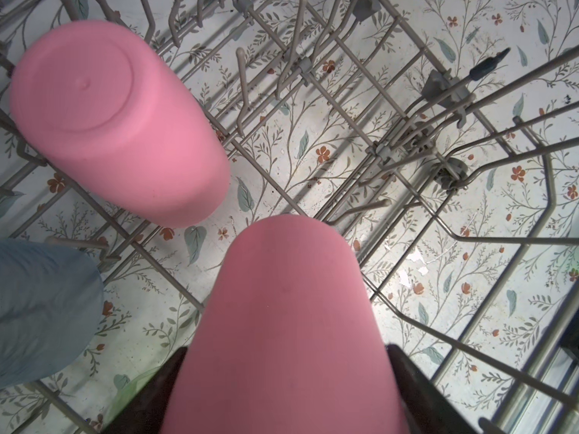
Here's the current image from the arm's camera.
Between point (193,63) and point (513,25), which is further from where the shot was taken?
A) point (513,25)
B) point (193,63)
A
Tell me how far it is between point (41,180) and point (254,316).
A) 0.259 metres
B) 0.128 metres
A
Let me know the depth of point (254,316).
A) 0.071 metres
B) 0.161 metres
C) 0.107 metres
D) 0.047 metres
A
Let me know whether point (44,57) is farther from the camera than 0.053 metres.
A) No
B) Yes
B
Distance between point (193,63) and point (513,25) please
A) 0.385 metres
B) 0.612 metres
A
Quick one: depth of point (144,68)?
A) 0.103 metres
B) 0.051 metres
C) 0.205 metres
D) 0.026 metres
A
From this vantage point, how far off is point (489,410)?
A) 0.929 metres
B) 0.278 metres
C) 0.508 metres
B
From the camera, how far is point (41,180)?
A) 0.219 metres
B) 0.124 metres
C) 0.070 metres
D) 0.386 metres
A
